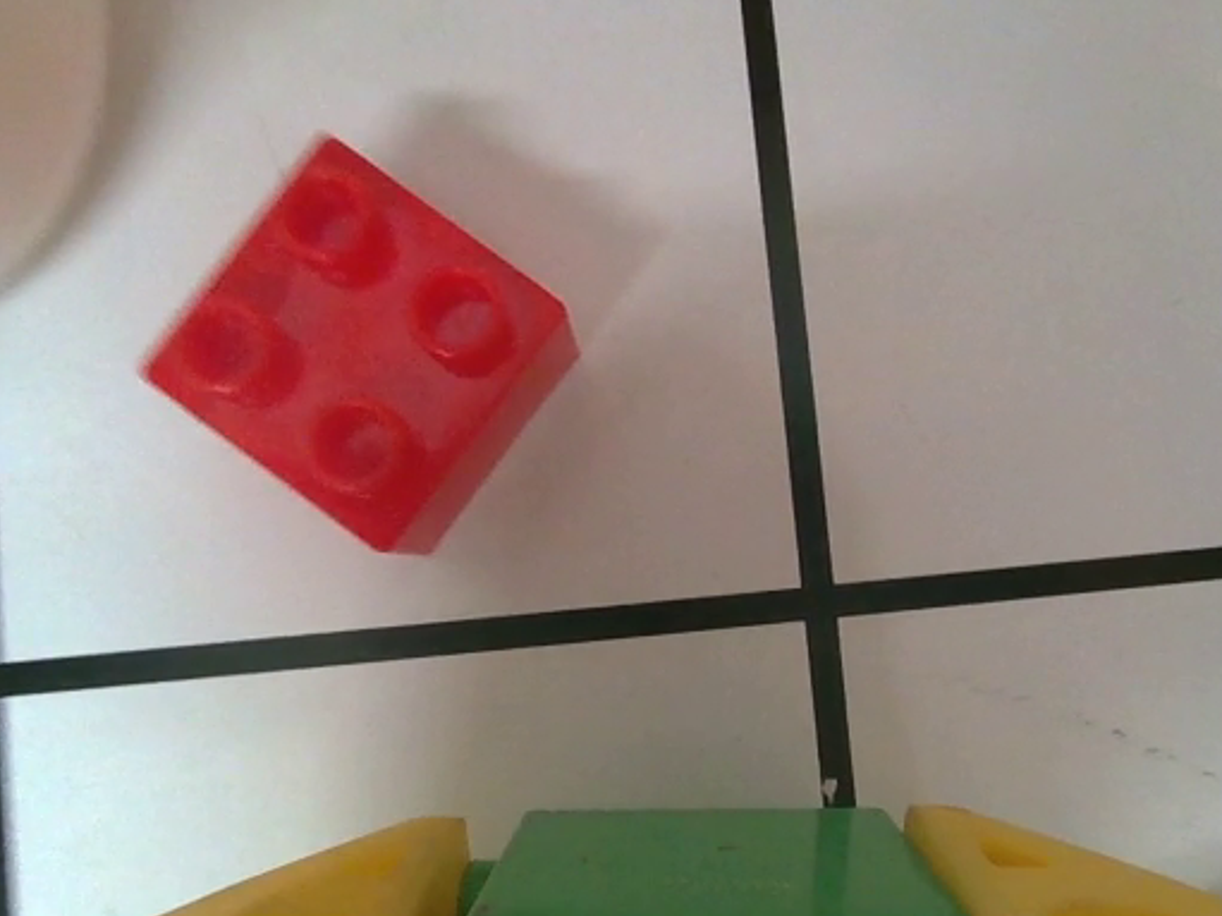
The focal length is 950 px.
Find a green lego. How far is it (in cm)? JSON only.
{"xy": [725, 895], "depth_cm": 7.6}
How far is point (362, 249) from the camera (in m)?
0.092
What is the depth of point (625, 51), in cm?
11.7
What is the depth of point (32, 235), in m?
0.110
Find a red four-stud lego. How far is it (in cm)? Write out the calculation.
Position in the image: (355, 345)
Edges: (275, 474), (460, 227)
Apparent span = sqrt((460 - 275)^2 + (474 - 227)^2) = 309 px
Real span: about 3.1 cm
Distance from the camera = focal length * real span / apparent span = 950 * 3.1 / 309 = 9.5 cm
